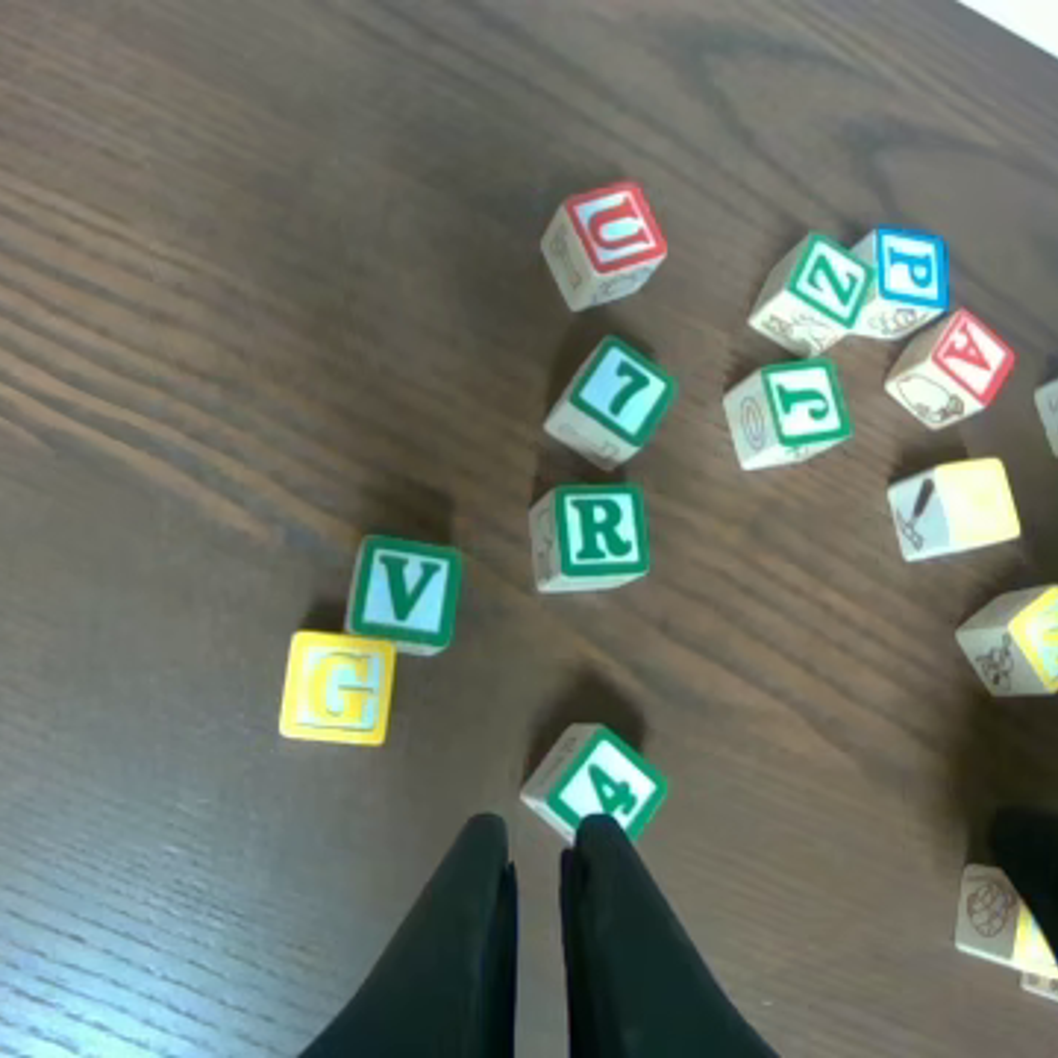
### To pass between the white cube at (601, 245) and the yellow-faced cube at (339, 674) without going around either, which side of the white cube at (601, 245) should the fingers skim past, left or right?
left

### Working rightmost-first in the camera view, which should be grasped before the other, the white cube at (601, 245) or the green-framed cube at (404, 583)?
the white cube

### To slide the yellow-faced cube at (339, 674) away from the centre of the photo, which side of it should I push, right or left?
right

